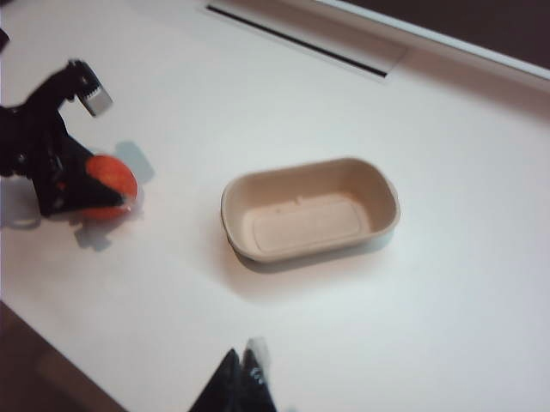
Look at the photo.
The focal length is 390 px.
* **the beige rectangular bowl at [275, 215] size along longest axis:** 19 centimetres.
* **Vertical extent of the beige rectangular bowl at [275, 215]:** 5 centimetres.
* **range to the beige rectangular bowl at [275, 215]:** 47 centimetres.
